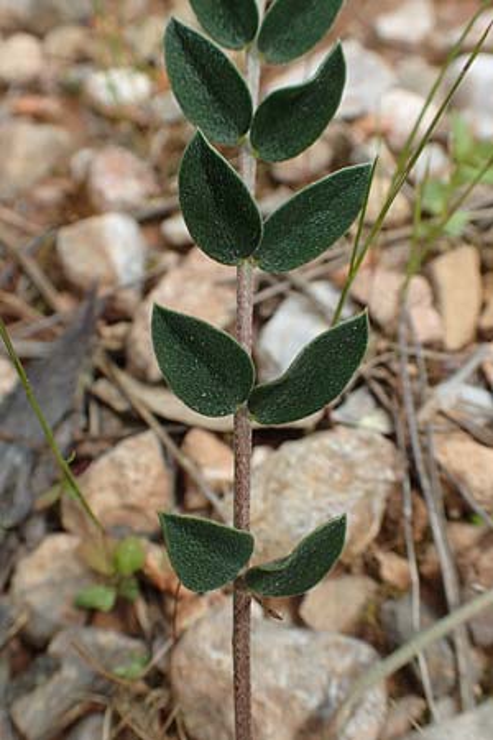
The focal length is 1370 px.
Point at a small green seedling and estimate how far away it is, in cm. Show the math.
Pixel: (112, 573)
Edge pixels: (94, 609), (130, 536)
Apparent span = sqrt((130 - 94)**2 + (609 - 536)**2) = 81 px
True span ~ 1.5 cm
Distance = focal length * true span / apparent span = 1370 * 1.5 / 81 = 25.4 cm
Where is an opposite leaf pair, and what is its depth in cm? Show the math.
Pixel: (234, 369)
Edge pixels: (158, 362), (352, 375)
Apparent span = sqrt((352 - 158)**2 + (375 - 362)**2) = 194 px
True span ~ 2.7 cm
Distance = focal length * true span / apparent span = 1370 * 2.7 / 194 = 19.1 cm
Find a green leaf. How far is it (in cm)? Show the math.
Pixel: (217, 204)
Edge pixels: (191, 142), (240, 260)
Apparent span = sqrt((240 - 191)**2 + (260 - 142)**2) = 128 px
True span ~ 1.7 cm
Distance = focal length * true span / apparent span = 1370 * 1.7 / 128 = 18.2 cm
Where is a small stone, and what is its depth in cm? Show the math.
Pixel: (322, 489)
Edge pixels: (252, 523), (396, 454)
Apparent span = sqrt((396 - 252)**2 + (523 - 454)**2) = 160 px
True span ~ 3.1 cm
Distance = focal length * true span / apparent span = 1370 * 3.1 / 160 = 26.5 cm
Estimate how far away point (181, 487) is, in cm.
28.1
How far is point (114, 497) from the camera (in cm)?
27.6
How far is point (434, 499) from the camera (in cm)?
26.1
